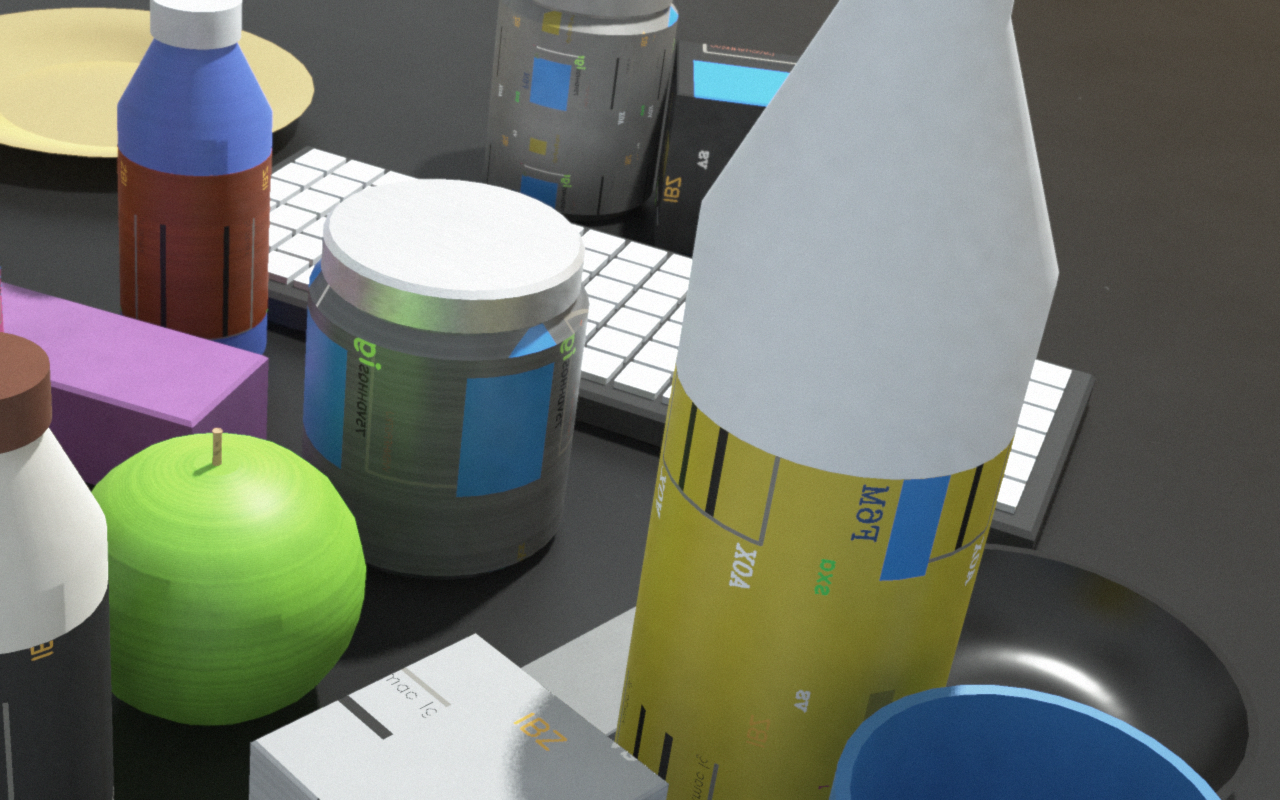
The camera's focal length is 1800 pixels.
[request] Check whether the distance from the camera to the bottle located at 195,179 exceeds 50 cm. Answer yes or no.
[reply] yes
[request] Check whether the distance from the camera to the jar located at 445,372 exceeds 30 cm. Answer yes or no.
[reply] yes
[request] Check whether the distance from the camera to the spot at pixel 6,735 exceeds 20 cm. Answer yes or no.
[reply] yes
